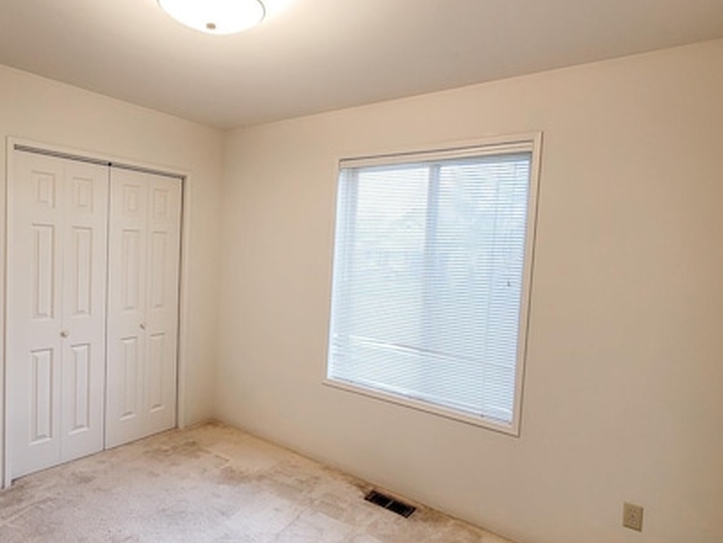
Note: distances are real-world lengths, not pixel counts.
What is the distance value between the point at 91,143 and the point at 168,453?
2174mm

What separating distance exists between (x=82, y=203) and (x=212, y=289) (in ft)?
4.17

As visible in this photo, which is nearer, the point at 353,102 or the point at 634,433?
the point at 634,433

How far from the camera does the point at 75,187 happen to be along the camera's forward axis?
2.76 metres

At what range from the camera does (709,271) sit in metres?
2.15

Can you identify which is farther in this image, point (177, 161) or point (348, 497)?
point (177, 161)

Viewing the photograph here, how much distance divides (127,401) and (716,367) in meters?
3.38

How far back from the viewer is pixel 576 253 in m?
2.42

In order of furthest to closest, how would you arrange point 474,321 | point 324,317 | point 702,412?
1. point 324,317
2. point 474,321
3. point 702,412

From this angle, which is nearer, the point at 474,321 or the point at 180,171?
the point at 474,321

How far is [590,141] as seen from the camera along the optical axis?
2.39 metres

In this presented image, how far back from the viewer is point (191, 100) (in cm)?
295

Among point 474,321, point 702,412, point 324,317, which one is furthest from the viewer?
point 324,317

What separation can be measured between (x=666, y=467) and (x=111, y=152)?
346 cm

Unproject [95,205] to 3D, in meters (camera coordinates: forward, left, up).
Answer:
(2.88, 1.78, 0.44)

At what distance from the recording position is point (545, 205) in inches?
98.0

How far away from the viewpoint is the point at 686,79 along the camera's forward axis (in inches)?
85.9

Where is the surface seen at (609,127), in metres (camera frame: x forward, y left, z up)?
(2.34, -1.11, 0.66)

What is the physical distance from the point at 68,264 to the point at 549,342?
9.31 ft

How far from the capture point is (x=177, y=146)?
11.0ft

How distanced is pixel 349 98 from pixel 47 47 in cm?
167

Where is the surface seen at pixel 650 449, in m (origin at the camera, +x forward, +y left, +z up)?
(2.24, -1.24, -0.79)

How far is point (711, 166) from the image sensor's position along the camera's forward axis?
7.03ft
